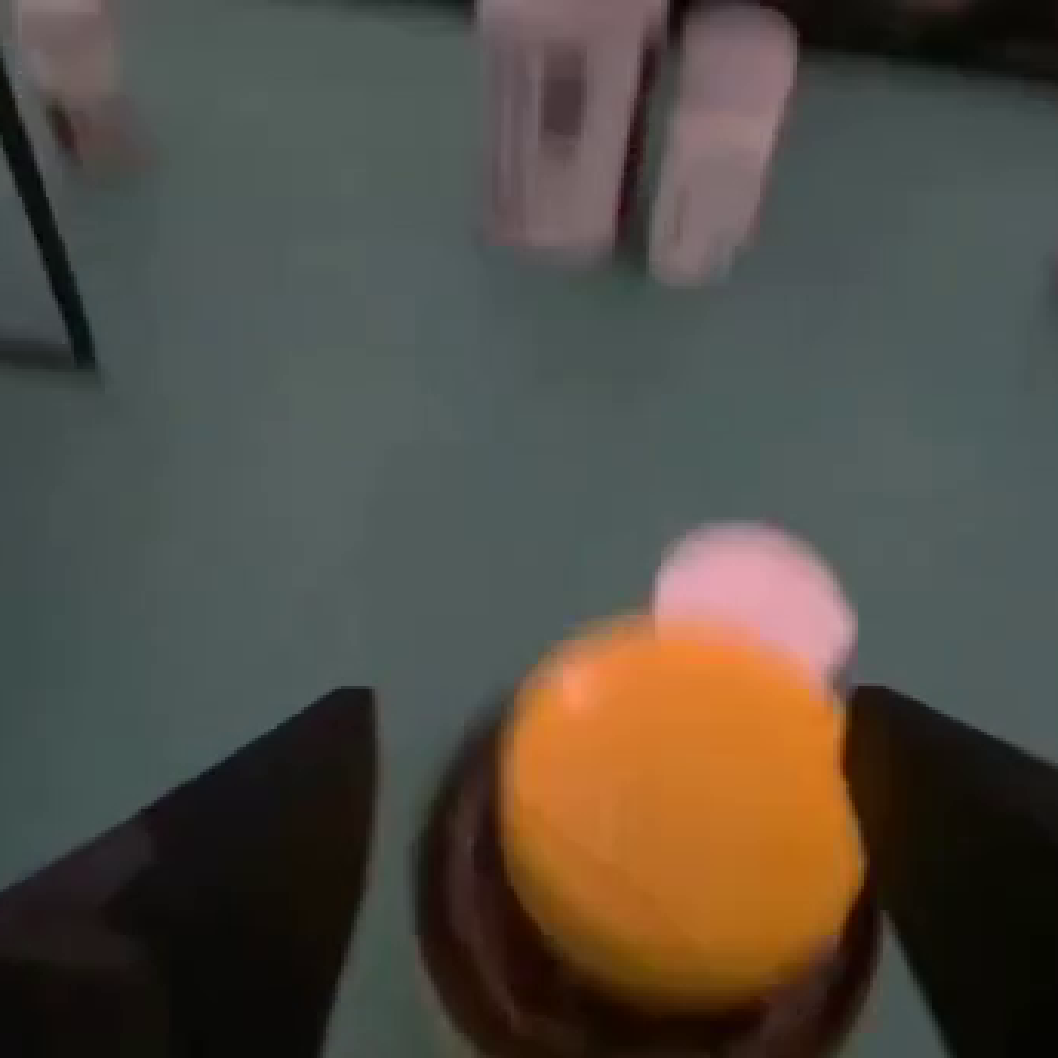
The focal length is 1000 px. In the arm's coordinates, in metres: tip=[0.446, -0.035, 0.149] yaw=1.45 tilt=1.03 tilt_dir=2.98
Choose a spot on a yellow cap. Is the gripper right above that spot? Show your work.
Yellow cap: pixel (684, 807)
Spot straight below the gripper: (592, 817)
Error right in the image ≈ 0.012 m
Error up in the image ≈ 0.002 m
Image right, in the arm's axes = (cos(yaw), sin(yaw)) = (cos(1.45), sin(1.45)) = (0.121, 0.993)
Image up, in the arm's axes = (-sin(yaw), cos(yaw)) = (-0.993, 0.121)
Move = error right × image right + error up × image up = 0.012 × (0.121, 0.993) + 0.002 × (-0.993, 0.121) = (-0.001, 0.012) m
Goal = tip + move = (0.446, -0.035) + (-0.001, 0.012) = (0.445, -0.023) m
Length of the move = √((-0.001)² + 0.012²) = 0.012 m
Lined up (within 0.02 m)? 0.012 < 0.02, so yes
